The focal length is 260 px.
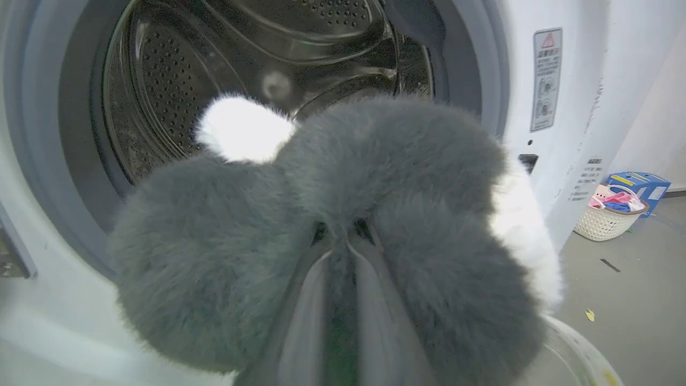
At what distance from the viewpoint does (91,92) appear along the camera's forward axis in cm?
18.6

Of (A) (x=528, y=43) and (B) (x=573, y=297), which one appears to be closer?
(A) (x=528, y=43)

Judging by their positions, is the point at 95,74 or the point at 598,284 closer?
the point at 95,74

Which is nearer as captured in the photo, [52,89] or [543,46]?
[52,89]

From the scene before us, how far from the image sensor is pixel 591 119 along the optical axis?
222mm

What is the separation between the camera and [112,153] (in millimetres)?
224

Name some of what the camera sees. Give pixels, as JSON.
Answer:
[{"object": "steel drum", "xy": [257, 49]}, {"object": "grey rubber ring", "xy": [37, 134]}]

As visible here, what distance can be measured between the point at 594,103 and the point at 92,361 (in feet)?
1.594

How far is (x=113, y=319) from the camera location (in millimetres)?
221

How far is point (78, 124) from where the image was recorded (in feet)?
0.566

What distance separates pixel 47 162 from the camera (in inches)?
6.00

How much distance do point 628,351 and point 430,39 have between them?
0.920 meters

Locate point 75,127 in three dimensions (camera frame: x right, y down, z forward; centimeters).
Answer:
(-17.7, -4.9, 16.8)

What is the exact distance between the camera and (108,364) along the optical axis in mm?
225

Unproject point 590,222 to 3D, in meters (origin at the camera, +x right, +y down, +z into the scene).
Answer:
(0.993, 0.080, 1.025)

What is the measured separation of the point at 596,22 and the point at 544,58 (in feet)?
0.130

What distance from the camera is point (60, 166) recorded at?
15.6 cm

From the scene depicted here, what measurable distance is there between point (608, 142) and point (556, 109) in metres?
0.067
